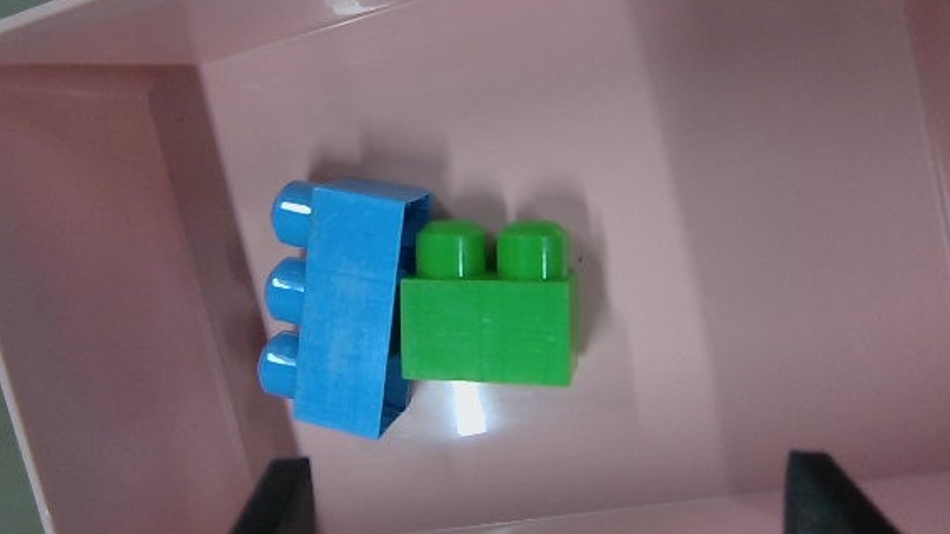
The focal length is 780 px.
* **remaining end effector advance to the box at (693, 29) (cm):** 14
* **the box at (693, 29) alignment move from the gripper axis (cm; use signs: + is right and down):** +6, -10
